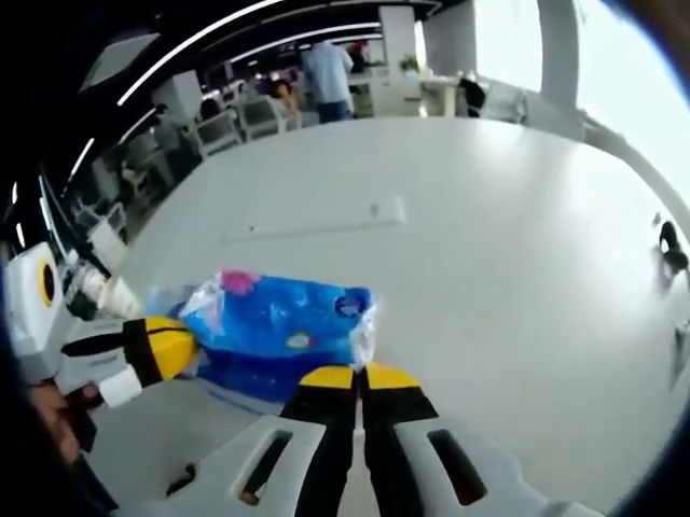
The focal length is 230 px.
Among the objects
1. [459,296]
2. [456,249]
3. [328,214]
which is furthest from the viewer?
[328,214]

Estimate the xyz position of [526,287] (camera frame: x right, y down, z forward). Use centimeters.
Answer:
(20.0, 2.9, 21.0)

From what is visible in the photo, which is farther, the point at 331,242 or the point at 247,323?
the point at 331,242

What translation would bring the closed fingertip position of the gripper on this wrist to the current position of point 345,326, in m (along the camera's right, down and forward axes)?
(-0.017, -0.016, 0.008)

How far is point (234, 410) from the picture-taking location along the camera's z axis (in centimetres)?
16.6

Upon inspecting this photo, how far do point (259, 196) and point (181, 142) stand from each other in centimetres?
331.0

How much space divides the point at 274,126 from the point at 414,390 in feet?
7.881

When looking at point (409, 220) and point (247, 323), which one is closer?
point (247, 323)

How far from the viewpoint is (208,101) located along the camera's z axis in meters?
1.544

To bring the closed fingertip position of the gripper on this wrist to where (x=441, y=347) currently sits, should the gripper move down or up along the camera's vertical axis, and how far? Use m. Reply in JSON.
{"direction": "down", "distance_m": 0.023}

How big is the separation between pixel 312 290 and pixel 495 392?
18.3 centimetres

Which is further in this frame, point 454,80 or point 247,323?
point 454,80

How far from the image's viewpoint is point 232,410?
0.166 meters

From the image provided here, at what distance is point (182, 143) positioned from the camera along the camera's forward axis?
7.307 feet

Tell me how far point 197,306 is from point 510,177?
0.528 m

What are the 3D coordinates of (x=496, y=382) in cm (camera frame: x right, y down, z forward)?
(12.7, 10.9, 15.5)

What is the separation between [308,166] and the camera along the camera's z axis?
1.542ft

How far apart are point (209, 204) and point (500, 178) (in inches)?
25.11

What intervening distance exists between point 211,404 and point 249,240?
242 millimetres

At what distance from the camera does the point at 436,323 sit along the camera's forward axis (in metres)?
0.206

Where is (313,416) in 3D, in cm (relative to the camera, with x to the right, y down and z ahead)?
(-1.4, 5.0, 6.1)

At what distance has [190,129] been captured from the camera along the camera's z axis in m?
2.219

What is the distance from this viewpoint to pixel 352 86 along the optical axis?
2.225m

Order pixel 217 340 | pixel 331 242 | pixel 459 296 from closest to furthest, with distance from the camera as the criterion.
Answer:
1. pixel 217 340
2. pixel 459 296
3. pixel 331 242

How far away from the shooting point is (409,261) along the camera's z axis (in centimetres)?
26.1

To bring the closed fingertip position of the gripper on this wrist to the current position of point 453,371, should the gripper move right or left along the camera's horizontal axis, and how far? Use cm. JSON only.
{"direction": "right", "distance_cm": 7.6}

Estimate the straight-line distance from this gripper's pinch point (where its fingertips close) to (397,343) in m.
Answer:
0.080
